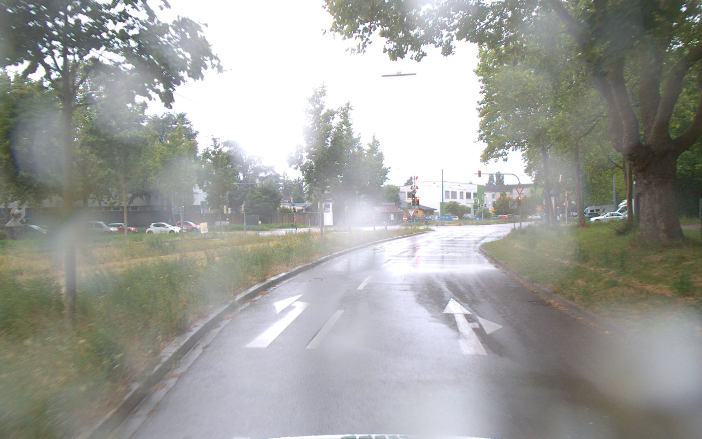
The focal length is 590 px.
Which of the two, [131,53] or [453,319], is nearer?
[131,53]

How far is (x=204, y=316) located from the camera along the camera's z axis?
8.50 meters

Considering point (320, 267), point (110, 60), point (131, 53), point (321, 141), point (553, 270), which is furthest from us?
point (321, 141)

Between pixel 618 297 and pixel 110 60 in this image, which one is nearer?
pixel 110 60

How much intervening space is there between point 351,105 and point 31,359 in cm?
2911

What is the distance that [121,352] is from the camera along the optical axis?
5.02 meters

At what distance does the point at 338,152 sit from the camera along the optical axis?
86.7 feet

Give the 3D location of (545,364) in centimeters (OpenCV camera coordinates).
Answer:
(207, 156, 647)

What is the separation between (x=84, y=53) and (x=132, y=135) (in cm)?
2120

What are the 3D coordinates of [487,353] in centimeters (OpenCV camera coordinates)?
(153, 154, 693)

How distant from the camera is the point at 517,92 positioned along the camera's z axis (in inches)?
1248

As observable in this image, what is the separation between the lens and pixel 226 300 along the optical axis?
32.9 feet

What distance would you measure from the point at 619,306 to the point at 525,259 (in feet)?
30.8

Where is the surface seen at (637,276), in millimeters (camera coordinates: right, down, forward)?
(5599, 1156, 11771)

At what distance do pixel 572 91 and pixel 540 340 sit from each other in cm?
1973

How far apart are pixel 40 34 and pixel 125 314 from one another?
3.15 metres

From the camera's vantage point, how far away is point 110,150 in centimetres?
2778

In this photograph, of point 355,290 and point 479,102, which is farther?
point 479,102

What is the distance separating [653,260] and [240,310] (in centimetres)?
929

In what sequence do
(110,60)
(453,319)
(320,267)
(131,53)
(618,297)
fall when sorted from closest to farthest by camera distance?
(131,53), (110,60), (453,319), (618,297), (320,267)

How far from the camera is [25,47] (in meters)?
6.15

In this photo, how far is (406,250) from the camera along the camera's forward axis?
174ft

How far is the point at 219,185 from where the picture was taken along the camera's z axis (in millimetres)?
38608
